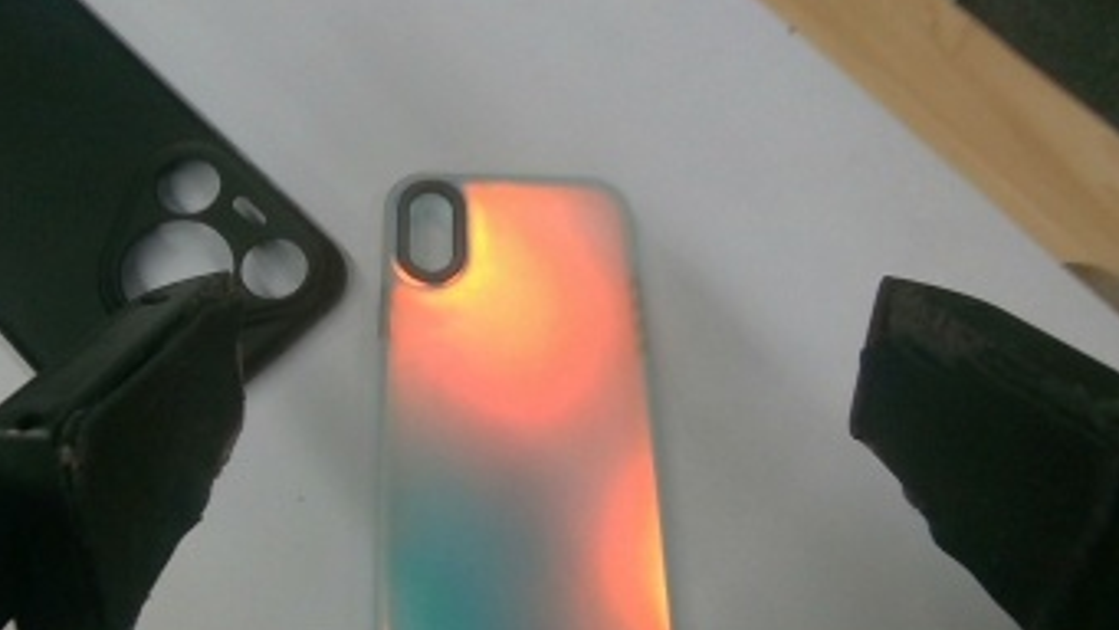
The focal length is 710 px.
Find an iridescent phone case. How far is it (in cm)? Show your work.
Position in the image: (526, 421)
Endpoints: (385, 423), (651, 423)
Apparent span = 651 - 385 = 266 px
Physical span ≈ 7.4 cm
Depth = focal length × physical span / apparent span = 710 × 7.4 / 266 = 19.8 cm
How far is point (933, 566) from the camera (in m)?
0.20
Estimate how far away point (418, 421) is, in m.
0.19
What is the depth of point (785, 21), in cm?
26.5
